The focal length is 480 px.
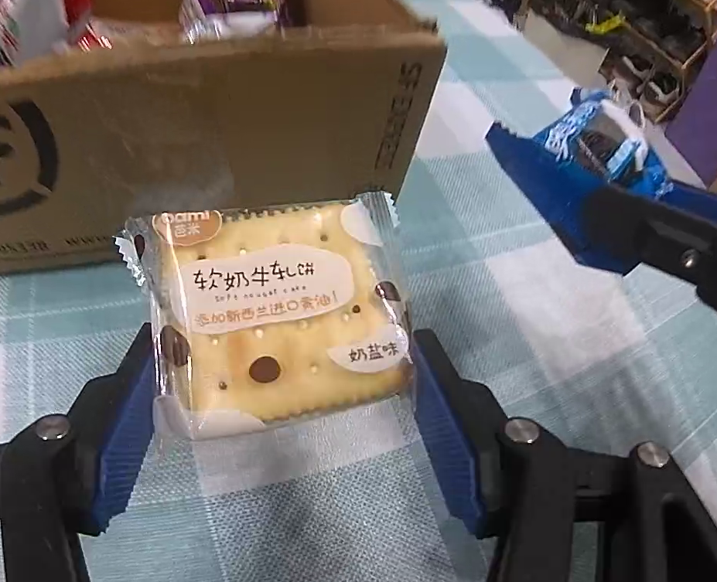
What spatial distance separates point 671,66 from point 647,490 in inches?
81.14

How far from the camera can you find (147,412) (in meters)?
0.097

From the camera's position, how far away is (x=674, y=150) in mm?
1540

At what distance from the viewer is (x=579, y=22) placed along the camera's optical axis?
1.274 metres

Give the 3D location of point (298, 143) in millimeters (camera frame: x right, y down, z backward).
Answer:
(-23, -57, -178)

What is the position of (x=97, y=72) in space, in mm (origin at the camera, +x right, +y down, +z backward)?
(-81, -67, -122)

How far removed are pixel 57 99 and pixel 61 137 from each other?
0.017 meters

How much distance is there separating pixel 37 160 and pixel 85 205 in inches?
1.16

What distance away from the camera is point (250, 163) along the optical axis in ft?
0.585

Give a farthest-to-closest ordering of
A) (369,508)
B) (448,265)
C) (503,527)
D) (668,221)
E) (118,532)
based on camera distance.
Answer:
(448,265)
(369,508)
(118,532)
(668,221)
(503,527)

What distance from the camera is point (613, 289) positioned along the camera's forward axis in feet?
0.810

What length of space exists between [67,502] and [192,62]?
131 millimetres

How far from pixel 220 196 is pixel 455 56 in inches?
11.88

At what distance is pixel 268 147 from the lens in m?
0.175

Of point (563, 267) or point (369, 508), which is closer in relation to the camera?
point (369, 508)

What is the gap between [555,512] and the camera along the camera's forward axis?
6.7cm

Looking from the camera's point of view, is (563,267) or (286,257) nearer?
(286,257)

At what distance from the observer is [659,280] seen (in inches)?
10.28

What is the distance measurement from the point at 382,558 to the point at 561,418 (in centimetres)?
9.7

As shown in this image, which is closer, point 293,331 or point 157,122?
point 293,331

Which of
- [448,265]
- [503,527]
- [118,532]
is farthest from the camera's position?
[448,265]

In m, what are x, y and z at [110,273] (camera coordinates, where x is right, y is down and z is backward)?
(-0.107, -0.005, -0.188)

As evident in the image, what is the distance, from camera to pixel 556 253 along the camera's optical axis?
25.5cm
